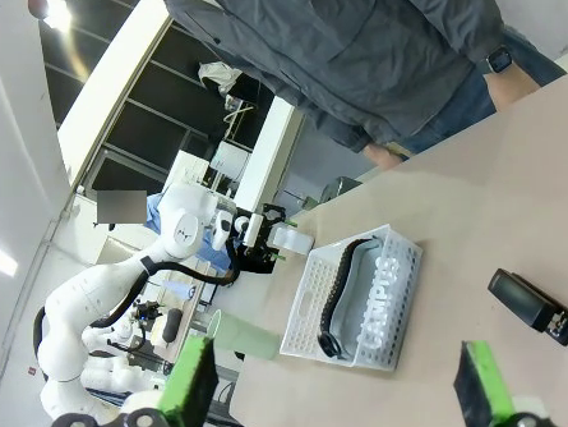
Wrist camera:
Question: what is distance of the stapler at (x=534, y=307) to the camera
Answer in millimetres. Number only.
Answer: 386

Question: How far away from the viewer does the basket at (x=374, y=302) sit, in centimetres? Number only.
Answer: 66.0

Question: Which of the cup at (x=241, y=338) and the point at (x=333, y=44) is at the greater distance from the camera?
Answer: cup at (x=241, y=338)

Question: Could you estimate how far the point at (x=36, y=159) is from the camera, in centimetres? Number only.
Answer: 370.3

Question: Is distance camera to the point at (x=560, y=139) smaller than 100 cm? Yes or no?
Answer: Yes

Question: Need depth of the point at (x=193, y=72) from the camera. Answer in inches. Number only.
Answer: 213.8

